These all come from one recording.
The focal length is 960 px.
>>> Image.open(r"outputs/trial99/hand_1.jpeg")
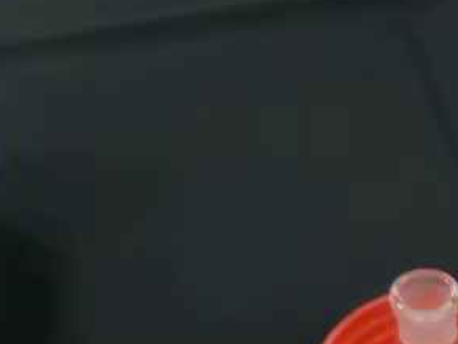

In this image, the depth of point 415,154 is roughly 0.539 m.
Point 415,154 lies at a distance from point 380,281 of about 0.093 m.
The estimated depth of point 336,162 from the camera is 0.542 m.
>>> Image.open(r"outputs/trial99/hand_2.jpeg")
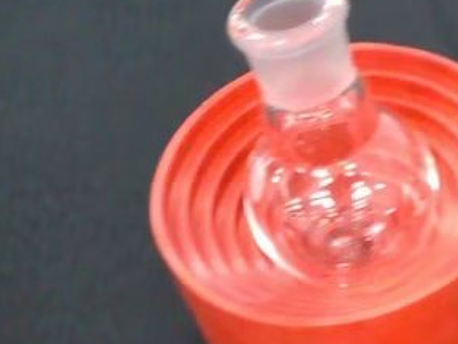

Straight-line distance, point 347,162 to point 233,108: 0.046 m.
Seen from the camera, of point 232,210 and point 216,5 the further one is point 216,5.
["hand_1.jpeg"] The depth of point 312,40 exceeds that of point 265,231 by 0.112 m.
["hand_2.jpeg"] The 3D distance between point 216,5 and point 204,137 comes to 0.122 m.
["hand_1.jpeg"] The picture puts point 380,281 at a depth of 0.479 m.
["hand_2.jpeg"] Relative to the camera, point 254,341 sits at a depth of 0.225 m.
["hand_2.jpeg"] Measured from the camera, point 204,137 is 0.261 m away.
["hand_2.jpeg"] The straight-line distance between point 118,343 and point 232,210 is 0.057 m.
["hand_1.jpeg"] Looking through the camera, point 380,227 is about 0.504 m away.
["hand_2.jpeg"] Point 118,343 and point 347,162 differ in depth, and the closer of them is point 347,162.
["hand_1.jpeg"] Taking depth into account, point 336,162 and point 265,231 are 0.063 m apart.
